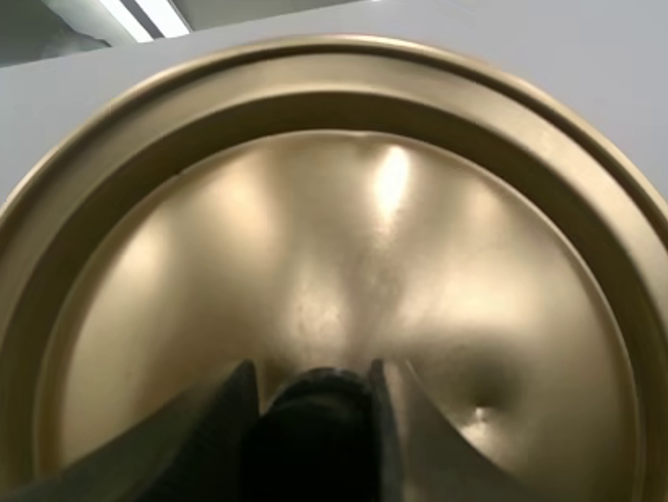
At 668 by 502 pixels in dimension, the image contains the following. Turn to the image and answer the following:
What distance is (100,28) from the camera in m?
3.445

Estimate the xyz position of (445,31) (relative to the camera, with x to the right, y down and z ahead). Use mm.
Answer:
(83, -164, 462)

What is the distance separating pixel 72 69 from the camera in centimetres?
49.7

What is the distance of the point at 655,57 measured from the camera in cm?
44.7

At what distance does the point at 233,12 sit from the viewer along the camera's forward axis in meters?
3.503

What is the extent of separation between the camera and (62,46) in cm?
348.9

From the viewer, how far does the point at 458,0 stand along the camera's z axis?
462 mm

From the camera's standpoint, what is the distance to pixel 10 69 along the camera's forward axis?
1.651 feet

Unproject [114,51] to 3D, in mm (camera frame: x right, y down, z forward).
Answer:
(-169, -155, 496)

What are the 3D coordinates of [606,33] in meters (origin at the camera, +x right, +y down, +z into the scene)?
(0.203, -0.163, 0.451)

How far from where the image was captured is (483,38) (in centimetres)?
45.9

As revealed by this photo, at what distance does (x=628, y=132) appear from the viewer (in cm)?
44.5
